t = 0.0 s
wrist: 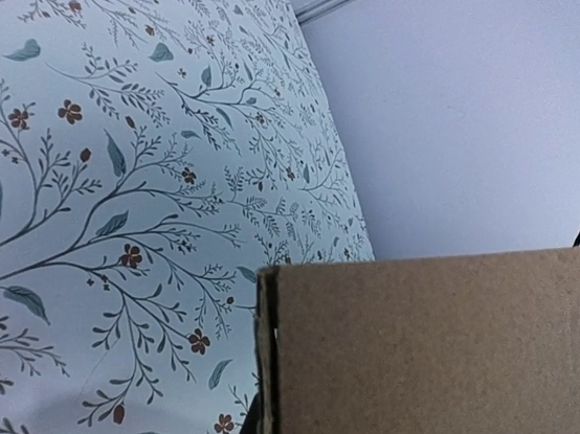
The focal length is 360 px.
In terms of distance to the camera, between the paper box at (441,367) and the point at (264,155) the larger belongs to the point at (264,155).
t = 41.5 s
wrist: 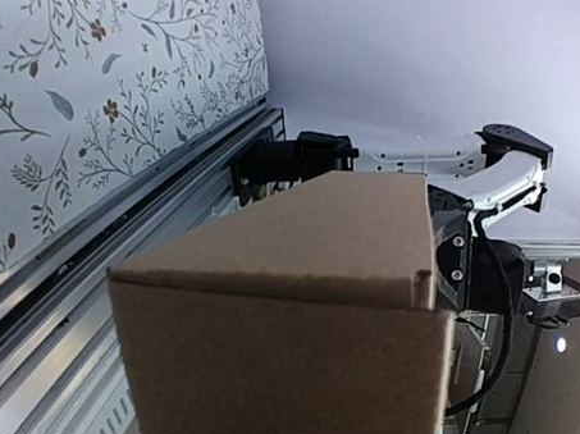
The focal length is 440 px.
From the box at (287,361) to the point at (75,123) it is 0.269 metres.
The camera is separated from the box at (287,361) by 0.059 metres.
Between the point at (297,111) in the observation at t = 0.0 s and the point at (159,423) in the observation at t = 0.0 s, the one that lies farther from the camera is the point at (297,111) in the observation at t = 0.0 s.
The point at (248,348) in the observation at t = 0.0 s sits 0.265 metres from the camera.
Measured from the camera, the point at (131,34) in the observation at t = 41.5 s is 0.329 metres away.
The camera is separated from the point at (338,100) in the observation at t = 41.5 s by 0.783 metres.
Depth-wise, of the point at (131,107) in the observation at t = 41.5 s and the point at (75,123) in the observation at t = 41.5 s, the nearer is the point at (75,123) in the observation at t = 41.5 s.
